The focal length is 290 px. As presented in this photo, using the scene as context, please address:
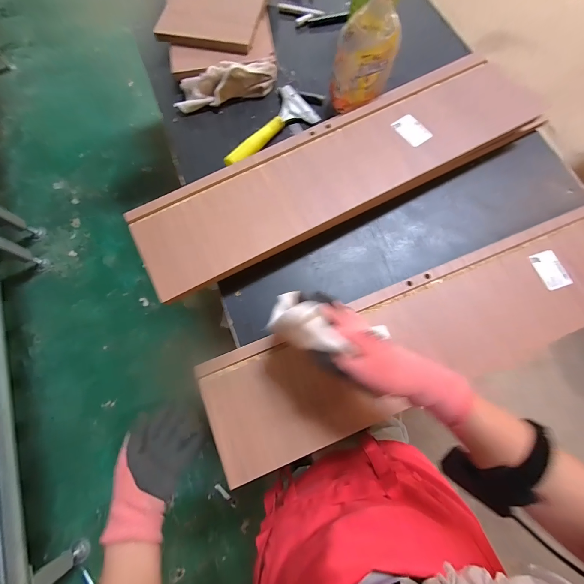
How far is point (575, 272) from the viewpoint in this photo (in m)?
0.47

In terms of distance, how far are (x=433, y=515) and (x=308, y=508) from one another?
0.17m

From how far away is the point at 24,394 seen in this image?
47.93 inches

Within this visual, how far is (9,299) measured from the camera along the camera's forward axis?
4.121 feet

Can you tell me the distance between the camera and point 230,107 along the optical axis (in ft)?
2.00

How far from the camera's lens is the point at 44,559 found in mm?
989

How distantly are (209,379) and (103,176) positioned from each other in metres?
1.63

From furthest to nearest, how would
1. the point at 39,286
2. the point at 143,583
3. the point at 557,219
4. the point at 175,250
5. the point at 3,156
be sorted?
1. the point at 3,156
2. the point at 39,286
3. the point at 557,219
4. the point at 175,250
5. the point at 143,583

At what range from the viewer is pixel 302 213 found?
468 millimetres

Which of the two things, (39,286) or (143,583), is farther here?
(39,286)

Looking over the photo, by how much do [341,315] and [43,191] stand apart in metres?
1.83

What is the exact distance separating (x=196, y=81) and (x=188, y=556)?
142.8 centimetres

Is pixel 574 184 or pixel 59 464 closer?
pixel 574 184

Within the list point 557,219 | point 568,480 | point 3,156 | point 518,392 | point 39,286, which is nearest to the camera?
point 568,480

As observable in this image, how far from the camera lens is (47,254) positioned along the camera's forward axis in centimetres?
136.9

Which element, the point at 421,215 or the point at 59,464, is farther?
the point at 59,464

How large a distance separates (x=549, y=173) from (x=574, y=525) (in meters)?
0.56

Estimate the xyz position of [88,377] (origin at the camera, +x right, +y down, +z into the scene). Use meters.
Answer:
(-0.817, 0.341, 1.176)

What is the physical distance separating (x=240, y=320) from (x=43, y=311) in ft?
4.34

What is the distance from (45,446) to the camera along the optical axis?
1.08 meters

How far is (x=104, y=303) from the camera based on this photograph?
4.284 feet

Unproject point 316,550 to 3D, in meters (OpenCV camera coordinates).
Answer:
(0.029, 0.306, 0.347)

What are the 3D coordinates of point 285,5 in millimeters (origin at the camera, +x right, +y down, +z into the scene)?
(-16, -670, 686)
